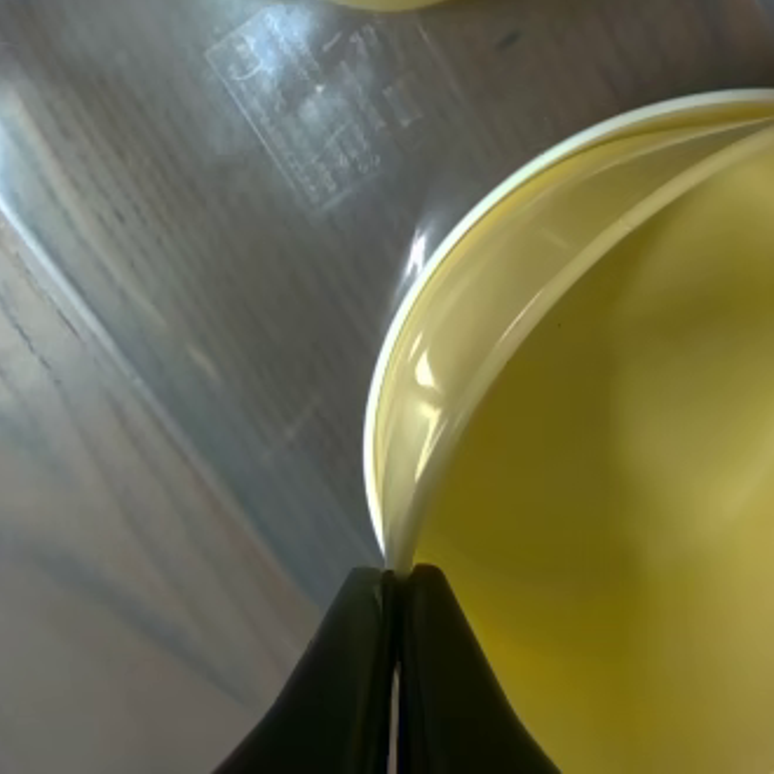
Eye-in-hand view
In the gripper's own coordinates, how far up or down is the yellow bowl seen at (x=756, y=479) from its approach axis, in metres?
Down by 0.023 m
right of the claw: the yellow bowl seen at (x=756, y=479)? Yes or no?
Yes
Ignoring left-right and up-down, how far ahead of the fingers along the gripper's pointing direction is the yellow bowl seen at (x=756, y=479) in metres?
0.067 m
